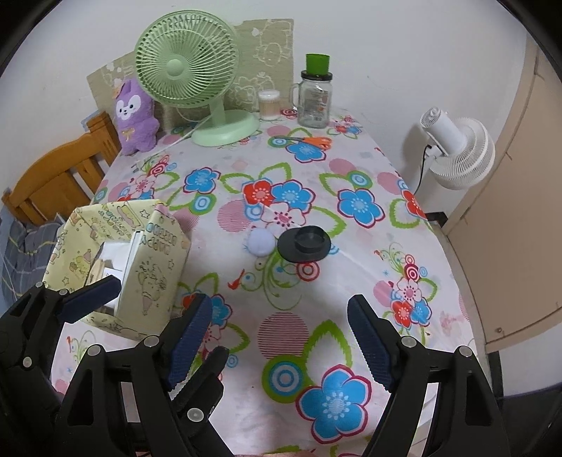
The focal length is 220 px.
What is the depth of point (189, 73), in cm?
26.2
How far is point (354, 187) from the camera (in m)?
0.353
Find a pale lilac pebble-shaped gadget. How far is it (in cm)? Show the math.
Position in the image: (260, 243)
Edges: (248, 238), (275, 247)
Size in pixels = √((275 - 248)² + (247 - 238)²) = 28 px
Physical size ≈ 3.9 cm
Depth = focal length × physical size / size in pixels = 220 × 3.9 / 28 = 30.6 cm
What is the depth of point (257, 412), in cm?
18.0
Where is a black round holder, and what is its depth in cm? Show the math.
Position in the image: (301, 245)
Edges: (301, 227), (306, 262)
Size in pixels = √((306 - 301)² + (262 - 227)²) = 35 px
Physical size ≈ 4.7 cm
Depth = focal length × physical size / size in pixels = 220 × 4.7 / 35 = 29.5 cm
